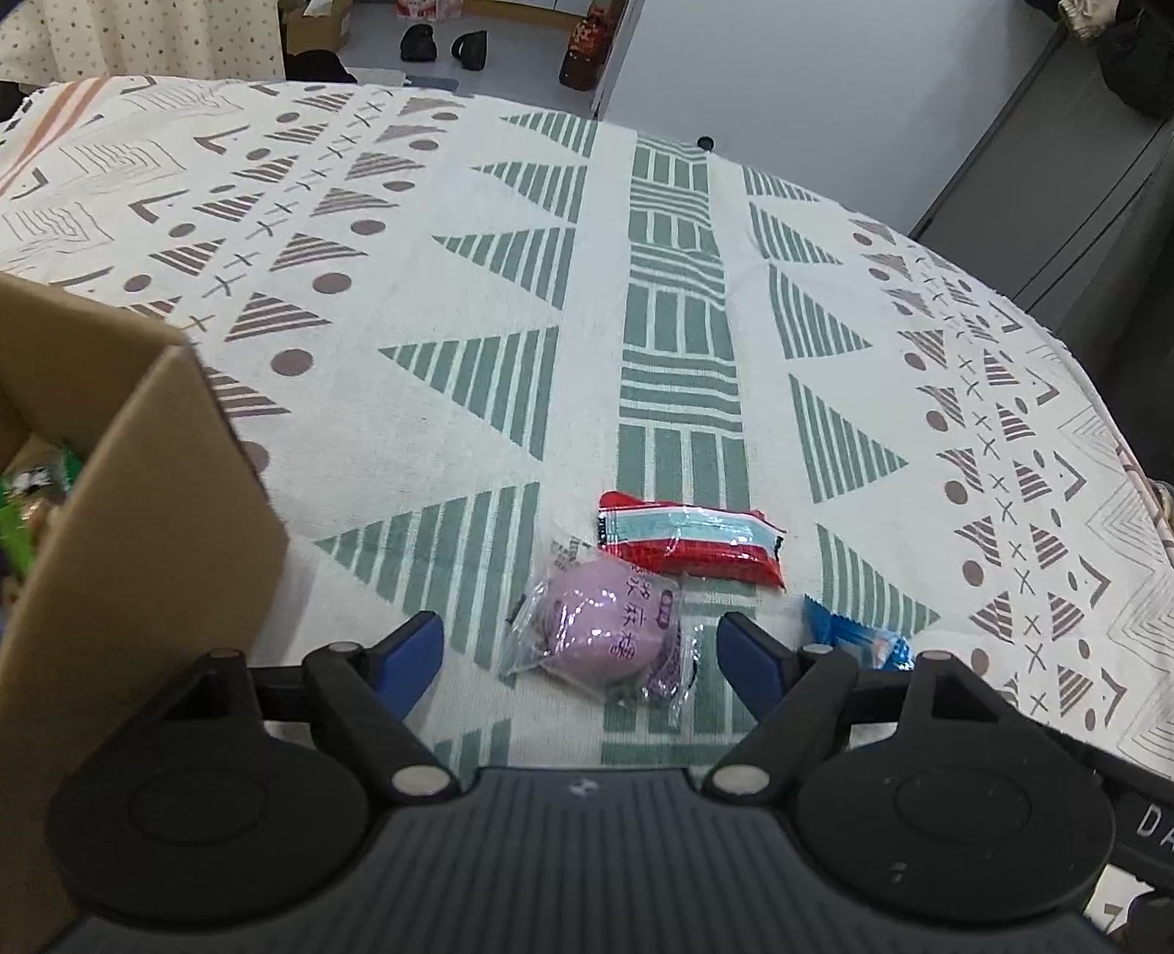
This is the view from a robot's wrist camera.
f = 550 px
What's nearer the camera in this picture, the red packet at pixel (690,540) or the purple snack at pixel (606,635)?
The purple snack.
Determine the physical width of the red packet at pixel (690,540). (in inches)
1.0 inches.
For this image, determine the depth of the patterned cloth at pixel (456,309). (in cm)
22.6 centimetres.
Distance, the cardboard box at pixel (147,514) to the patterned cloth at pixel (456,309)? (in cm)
17.5 centimetres.
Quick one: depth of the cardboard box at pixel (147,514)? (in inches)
2.9 inches.
